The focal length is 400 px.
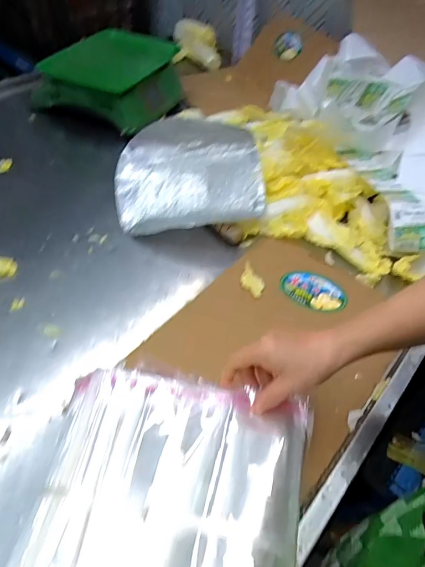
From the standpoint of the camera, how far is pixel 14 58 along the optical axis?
1379 millimetres

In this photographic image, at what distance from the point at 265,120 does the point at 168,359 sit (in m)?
0.59

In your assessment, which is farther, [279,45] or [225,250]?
[279,45]

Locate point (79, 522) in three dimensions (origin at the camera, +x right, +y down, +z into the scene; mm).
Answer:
(-115, 208, 351)

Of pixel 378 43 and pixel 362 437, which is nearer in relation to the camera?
pixel 362 437

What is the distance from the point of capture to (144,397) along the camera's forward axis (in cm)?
43.6

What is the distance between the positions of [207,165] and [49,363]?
1.403 ft

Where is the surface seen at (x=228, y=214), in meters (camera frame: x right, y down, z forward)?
(0.028, -0.118, 0.687)

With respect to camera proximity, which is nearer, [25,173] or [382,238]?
[382,238]

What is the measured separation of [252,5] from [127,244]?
0.84m

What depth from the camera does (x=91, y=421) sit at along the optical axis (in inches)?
16.07

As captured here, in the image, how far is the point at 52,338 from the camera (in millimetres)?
553

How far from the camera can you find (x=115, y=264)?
24.98 inches

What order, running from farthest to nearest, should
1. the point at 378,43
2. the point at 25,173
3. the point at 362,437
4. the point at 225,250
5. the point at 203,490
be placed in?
the point at 378,43, the point at 25,173, the point at 225,250, the point at 362,437, the point at 203,490

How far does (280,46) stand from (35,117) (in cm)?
62.5

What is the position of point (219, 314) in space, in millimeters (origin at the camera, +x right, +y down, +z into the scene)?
(11, 45, 591)

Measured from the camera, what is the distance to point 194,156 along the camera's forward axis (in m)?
0.73

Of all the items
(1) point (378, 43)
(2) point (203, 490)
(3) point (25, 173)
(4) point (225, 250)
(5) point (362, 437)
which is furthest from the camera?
(1) point (378, 43)

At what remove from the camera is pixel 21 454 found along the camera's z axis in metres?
0.44

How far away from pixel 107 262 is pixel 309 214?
1.146 feet

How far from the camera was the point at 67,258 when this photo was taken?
63.7 centimetres

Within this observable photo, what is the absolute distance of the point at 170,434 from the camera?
0.41 metres

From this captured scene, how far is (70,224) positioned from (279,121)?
49.6cm
